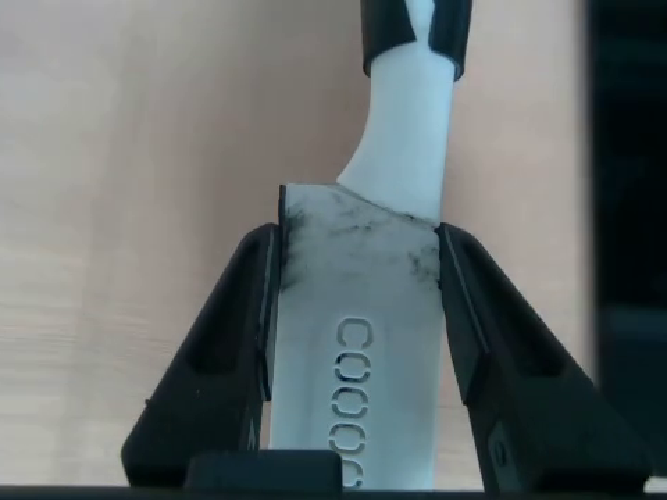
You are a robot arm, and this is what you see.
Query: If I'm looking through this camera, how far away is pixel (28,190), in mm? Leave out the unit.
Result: 196
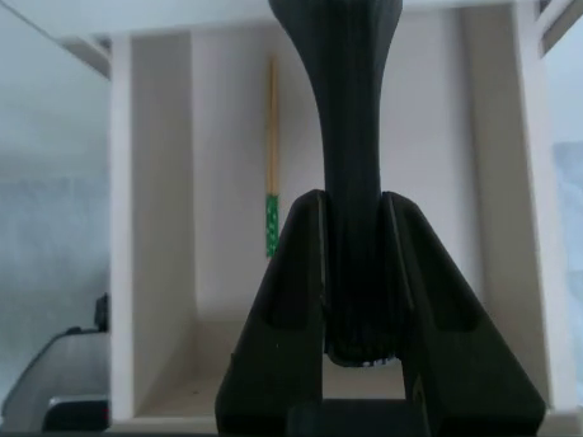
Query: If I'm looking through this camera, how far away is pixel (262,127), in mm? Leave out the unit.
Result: 490
